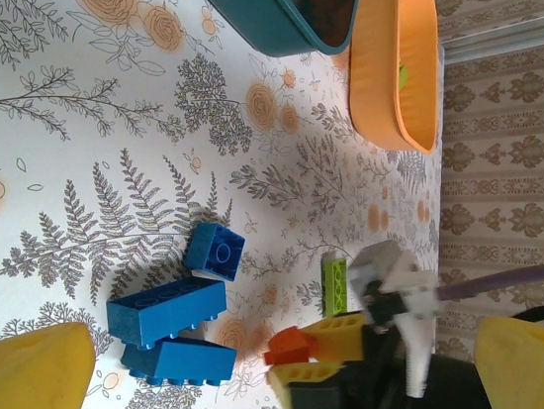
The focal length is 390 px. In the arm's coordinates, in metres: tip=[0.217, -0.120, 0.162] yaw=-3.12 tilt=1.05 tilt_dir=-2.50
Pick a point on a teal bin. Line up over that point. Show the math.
Teal bin: at (285, 14)
Going straight down, the gripper lands at: (25, 285)
Gap right in the picture ≈ 0.130 m
Gap up in the picture ≈ 0.170 m
Picture right, in the arm's axes = (cos(yaw), sin(yaw)) = (cos(-3.12), sin(-3.12)) = (-1.000, -0.022)
Picture up, in the arm's axes = (-sin(yaw), cos(yaw)) = (0.022, -1.000)
Move = gap right × picture right + gap up × picture up = 0.130 × (-1.000, -0.022) + 0.170 × (0.022, -1.000) = (-0.126, -0.173) m
Target = tip + move = (0.217, -0.120) + (-0.126, -0.173) = (0.091, -0.293) m
Distance to move = √((-0.126)² + (-0.173)²) = 0.214 m
Already lined up (within 0.02 m)? 0.214 ≥ 0.02, so no
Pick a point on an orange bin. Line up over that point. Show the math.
Orange bin: at (395, 34)
Going straight down, the gripper lands at: (25, 285)
Gap right in the picture ≈ 0.330 m
Gap up in the picture ≈ 0.234 m
Picture right, in the arm's axes = (cos(yaw), sin(yaw)) = (cos(-3.12), sin(-3.12)) = (-1.000, -0.022)
Picture up, in the arm's axes = (-sin(yaw), cos(yaw)) = (0.022, -1.000)
Move = gap right × picture right + gap up × picture up = 0.330 × (-1.000, -0.022) + 0.234 × (0.022, -1.000) = (-0.325, -0.241) m
Target = tip + move = (0.217, -0.120) + (-0.325, -0.241) = (-0.108, -0.361) m
Distance to move = √((-0.325)² + (-0.241)²) = 0.405 m
Already lined up (within 0.02 m)? 0.405 ≥ 0.02, so no
